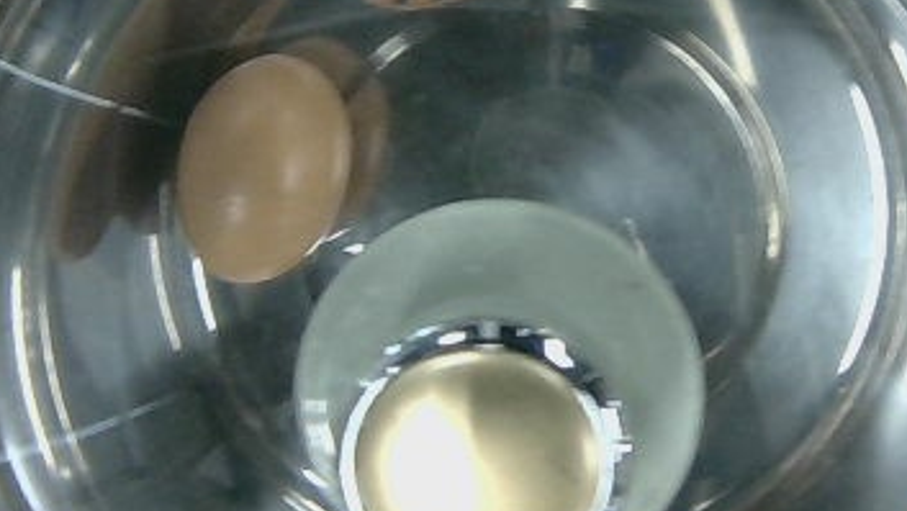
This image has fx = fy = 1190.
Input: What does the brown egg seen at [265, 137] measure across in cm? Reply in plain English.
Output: The brown egg seen at [265, 137] is approximately 4.0 centimeters in width.
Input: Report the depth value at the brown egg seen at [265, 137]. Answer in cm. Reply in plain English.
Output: The brown egg seen at [265, 137] is at a depth of 29.1 centimeters.
